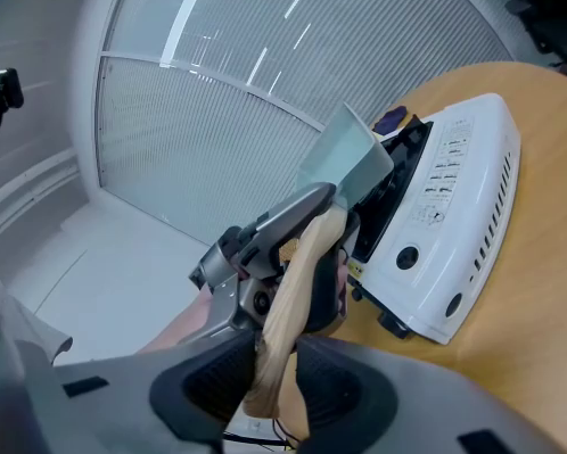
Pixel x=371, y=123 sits 66 centimetres from the camera.
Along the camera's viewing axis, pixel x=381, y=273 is 15 centimetres out.
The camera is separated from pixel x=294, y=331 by 8 centimetres.
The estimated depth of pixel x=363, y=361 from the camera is 6 centimetres.
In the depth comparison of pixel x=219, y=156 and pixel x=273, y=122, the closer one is pixel x=273, y=122.
